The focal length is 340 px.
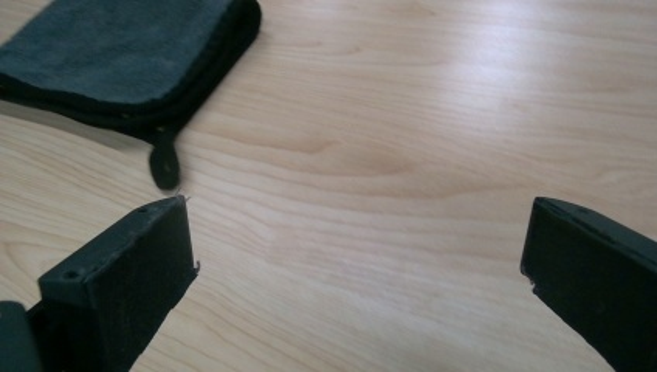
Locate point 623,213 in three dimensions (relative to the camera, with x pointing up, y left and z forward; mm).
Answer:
(-14, -149, 169)

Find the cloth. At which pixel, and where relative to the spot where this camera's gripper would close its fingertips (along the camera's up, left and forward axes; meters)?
(124,53), offset (0.110, 0.168, 0.150)

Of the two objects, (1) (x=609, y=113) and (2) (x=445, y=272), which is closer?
(2) (x=445, y=272)

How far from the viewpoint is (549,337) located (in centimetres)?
14.2

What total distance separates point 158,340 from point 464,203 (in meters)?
0.17

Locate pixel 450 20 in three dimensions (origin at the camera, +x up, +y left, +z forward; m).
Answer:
(0.135, -0.100, 0.275)

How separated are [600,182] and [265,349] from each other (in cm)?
19.2

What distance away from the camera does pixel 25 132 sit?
0.818 ft

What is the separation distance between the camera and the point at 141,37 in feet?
0.90

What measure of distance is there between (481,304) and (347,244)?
0.07 m

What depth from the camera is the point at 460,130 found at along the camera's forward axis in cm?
20.9

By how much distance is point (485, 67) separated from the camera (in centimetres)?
23.9

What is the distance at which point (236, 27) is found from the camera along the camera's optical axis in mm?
267

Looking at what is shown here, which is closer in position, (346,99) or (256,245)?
(256,245)

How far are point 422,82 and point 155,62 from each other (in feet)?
0.65

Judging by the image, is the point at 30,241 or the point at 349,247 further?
the point at 30,241

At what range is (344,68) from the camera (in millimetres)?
254

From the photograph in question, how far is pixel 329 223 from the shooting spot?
182 millimetres
